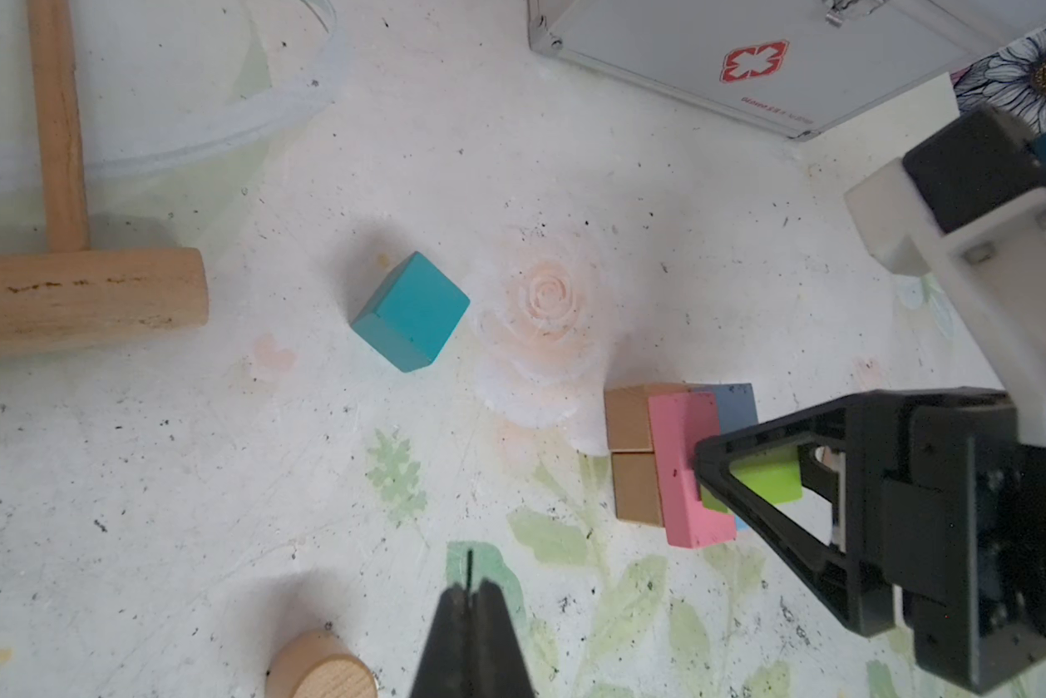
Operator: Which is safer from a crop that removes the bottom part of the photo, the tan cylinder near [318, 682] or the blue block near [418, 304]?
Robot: The blue block
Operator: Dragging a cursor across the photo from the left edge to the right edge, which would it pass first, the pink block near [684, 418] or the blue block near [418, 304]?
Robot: The blue block
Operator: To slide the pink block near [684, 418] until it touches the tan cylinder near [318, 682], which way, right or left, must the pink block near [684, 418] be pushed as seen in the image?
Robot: Left
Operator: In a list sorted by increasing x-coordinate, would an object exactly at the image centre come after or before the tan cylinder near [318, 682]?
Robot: After
